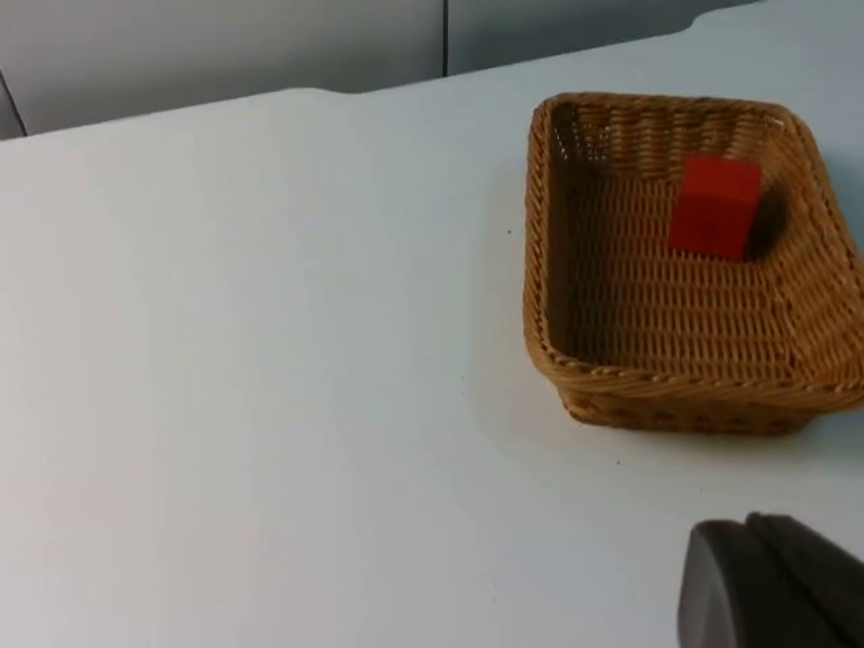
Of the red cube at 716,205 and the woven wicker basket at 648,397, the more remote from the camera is the red cube.
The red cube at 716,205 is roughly 0.051 meters across.
